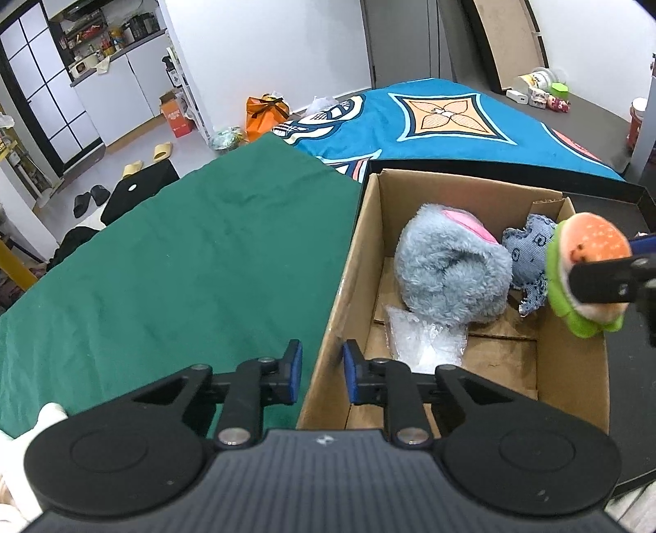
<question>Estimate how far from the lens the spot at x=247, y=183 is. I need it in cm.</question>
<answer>41.8 centimeters.</answer>
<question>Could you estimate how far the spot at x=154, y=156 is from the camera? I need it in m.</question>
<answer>1.502 meters.</answer>
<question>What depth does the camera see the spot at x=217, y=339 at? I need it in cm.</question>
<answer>27.6 centimeters.</answer>
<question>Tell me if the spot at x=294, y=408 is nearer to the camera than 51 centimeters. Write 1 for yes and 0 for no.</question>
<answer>1</answer>
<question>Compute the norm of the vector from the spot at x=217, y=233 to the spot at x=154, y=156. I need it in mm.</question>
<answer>1563 millimeters.</answer>
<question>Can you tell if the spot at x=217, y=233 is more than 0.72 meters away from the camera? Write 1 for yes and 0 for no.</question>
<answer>0</answer>
